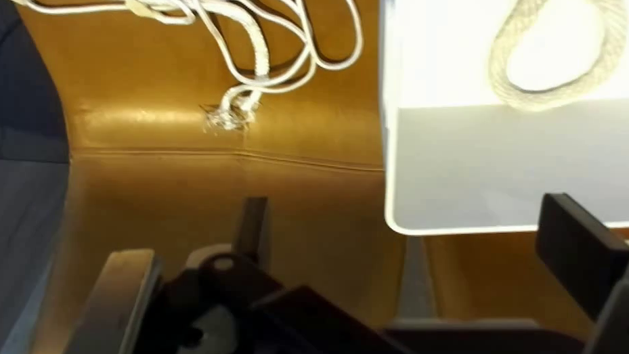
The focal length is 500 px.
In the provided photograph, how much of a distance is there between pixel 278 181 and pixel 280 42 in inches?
6.62

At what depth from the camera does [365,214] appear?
1.822 feet

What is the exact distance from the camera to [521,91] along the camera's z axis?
50.5cm

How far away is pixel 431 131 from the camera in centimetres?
50.7

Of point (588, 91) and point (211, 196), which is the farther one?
point (211, 196)

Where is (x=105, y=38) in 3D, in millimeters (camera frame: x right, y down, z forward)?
(-218, -144, 514)

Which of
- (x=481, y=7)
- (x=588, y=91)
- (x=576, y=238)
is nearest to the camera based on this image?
(x=576, y=238)

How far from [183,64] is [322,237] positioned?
24.0 cm

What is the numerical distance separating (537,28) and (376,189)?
0.232 m

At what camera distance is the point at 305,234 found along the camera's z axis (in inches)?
21.75

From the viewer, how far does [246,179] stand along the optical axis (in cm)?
59.1

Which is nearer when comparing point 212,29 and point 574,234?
point 574,234

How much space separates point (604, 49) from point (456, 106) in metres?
0.145

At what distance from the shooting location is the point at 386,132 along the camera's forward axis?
0.380m

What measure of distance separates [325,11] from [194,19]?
132 millimetres

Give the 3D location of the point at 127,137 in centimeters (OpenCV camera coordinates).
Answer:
(-22.3, -4.7, 59.3)

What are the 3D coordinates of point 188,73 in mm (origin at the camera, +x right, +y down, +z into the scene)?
(-137, -113, 538)

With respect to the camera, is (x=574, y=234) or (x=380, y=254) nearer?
(x=574, y=234)

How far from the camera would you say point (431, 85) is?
51.1 centimetres

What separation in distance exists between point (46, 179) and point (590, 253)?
1830 millimetres

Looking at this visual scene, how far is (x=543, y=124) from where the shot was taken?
50.2 centimetres

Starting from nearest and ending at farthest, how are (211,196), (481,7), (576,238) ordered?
(576,238) → (481,7) → (211,196)

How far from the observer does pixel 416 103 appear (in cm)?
52.7
